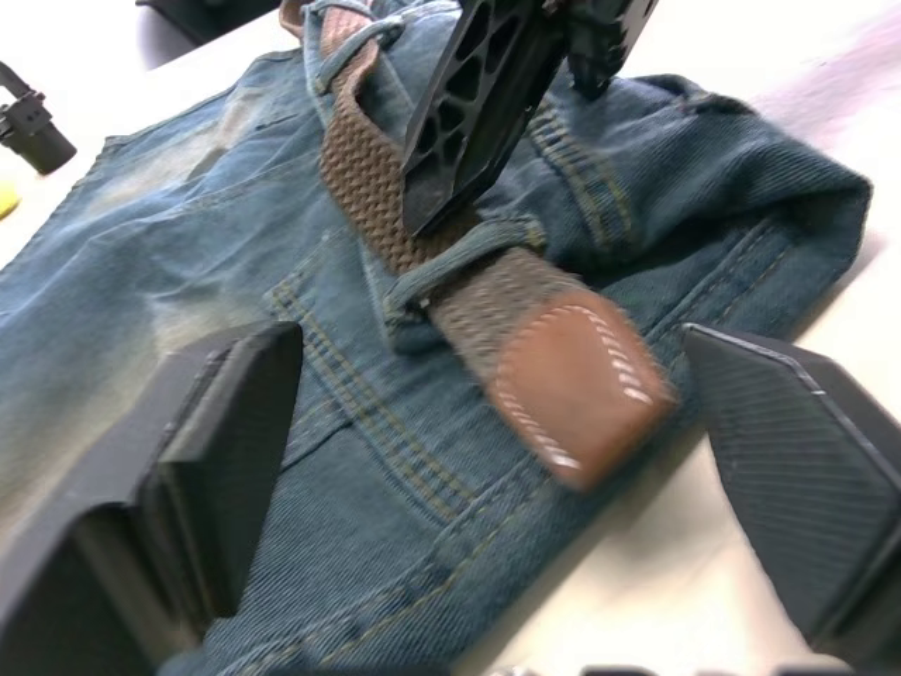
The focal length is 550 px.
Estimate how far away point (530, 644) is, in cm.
11.8
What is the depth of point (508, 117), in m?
0.168
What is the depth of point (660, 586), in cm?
11.5
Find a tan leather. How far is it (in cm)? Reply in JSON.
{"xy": [580, 387], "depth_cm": 11.8}
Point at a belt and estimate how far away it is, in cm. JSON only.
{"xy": [561, 362], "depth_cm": 12.3}
